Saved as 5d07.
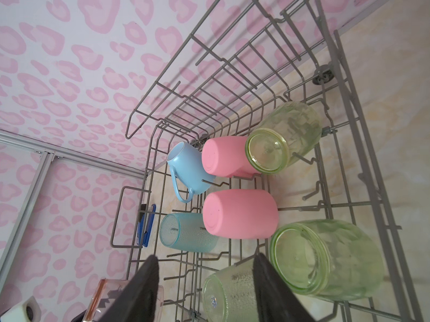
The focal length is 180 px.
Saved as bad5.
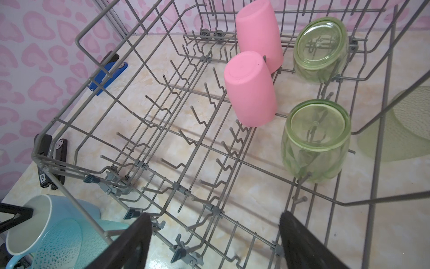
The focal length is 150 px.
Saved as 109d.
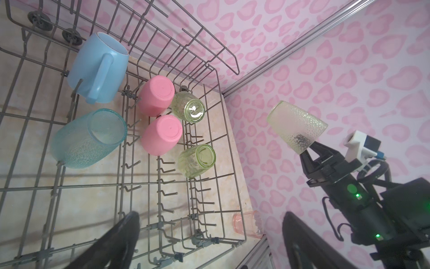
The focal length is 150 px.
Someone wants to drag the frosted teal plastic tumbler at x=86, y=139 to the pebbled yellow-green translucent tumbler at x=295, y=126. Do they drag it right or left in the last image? Right
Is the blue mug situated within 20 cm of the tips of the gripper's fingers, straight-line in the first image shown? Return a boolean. False
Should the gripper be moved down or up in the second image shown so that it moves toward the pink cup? Up
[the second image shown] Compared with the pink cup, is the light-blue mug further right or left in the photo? Left
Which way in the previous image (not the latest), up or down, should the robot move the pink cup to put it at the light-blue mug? Down
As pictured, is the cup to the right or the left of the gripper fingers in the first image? Right
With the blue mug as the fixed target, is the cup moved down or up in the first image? Up
